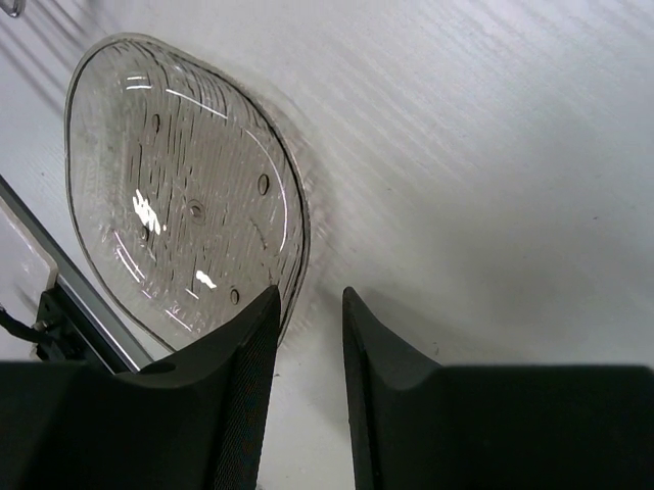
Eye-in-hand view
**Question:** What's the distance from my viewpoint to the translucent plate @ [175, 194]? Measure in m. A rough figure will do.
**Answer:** 0.19 meters

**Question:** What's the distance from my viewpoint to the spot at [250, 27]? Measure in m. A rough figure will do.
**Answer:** 0.15 meters

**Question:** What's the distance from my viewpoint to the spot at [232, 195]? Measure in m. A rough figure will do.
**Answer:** 0.18 meters

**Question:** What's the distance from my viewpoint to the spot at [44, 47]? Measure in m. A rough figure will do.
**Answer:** 0.21 meters

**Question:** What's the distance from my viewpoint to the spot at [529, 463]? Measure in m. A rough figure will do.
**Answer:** 0.03 meters

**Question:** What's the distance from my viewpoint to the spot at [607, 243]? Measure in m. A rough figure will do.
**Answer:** 0.12 meters

